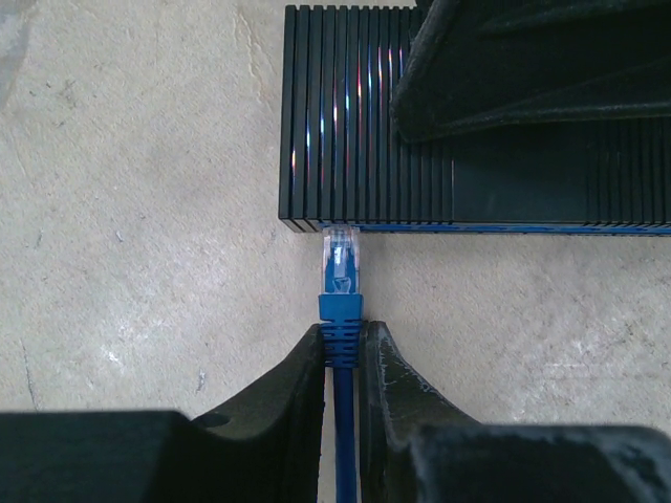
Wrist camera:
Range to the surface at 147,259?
~16.4 centimetres
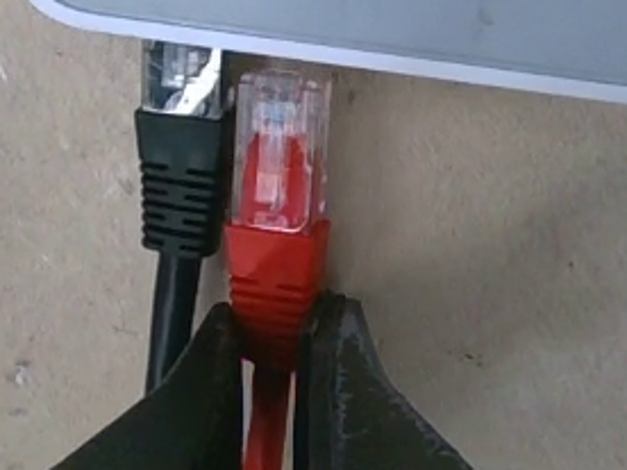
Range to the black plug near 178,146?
~13.7 centimetres
